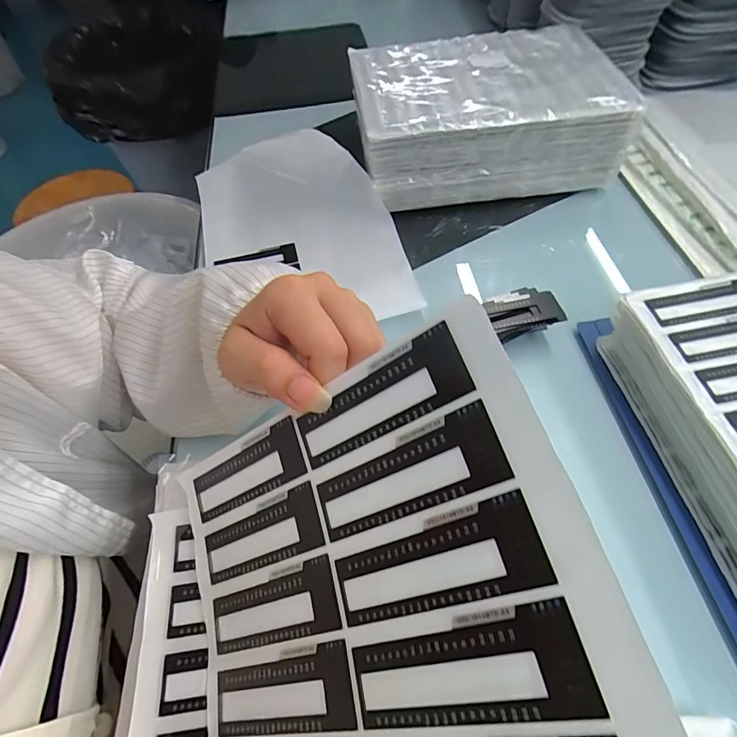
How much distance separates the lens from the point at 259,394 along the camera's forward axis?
0.249m

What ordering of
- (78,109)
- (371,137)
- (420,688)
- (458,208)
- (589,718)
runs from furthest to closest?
(78,109)
(458,208)
(371,137)
(420,688)
(589,718)

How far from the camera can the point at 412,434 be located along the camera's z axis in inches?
6.48

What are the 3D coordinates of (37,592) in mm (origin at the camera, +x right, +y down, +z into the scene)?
(-188, 127, 240)

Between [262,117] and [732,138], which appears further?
[262,117]

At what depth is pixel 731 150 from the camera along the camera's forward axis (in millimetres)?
463

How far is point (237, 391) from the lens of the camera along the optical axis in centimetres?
24.1

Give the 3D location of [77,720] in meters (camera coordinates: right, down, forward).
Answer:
(-0.163, 0.198, 0.237)

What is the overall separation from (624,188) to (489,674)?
0.503 m

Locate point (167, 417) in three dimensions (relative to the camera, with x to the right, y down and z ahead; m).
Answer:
(-0.147, 0.036, 0.308)

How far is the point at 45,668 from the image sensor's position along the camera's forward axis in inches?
9.29

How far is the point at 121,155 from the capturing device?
128.7cm

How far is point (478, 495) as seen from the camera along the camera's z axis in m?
0.146

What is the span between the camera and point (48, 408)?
0.884 feet

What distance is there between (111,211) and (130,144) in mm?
573

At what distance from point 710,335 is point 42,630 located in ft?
1.535

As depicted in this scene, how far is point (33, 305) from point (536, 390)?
1.226ft

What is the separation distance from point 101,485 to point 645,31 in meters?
0.755

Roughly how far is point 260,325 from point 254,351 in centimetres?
2.1

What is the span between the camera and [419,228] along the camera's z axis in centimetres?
48.5

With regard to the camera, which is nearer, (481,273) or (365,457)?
(365,457)

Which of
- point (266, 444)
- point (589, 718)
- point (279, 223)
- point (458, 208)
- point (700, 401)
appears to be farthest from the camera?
point (279, 223)

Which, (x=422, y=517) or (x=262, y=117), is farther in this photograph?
(x=262, y=117)
